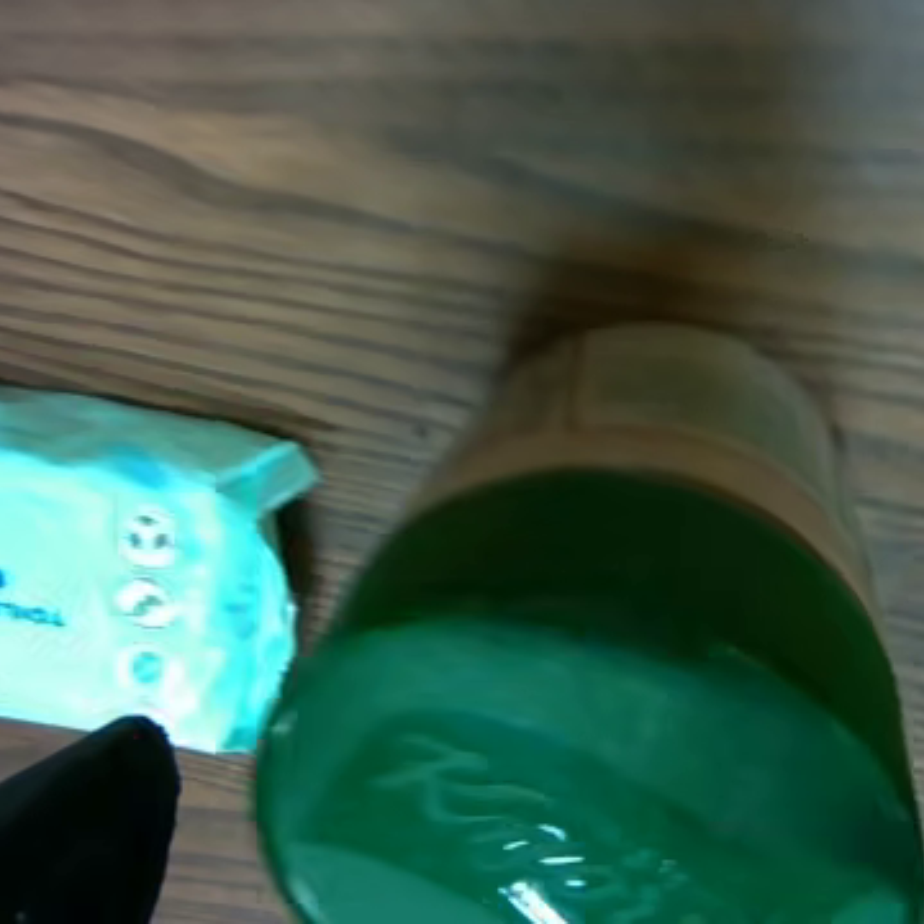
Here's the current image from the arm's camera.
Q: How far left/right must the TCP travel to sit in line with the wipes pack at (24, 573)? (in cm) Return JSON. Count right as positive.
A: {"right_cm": -10.7}
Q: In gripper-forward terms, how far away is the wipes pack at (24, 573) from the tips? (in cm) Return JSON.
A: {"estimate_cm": 6.3}
